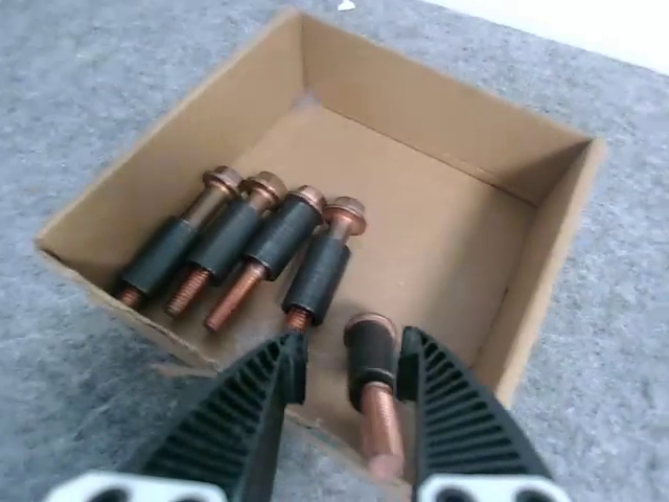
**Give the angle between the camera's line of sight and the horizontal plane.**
60°

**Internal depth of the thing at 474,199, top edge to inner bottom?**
2.0 inches

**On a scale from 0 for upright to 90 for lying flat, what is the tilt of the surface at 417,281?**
90°

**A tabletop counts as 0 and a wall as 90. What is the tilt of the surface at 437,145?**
88°

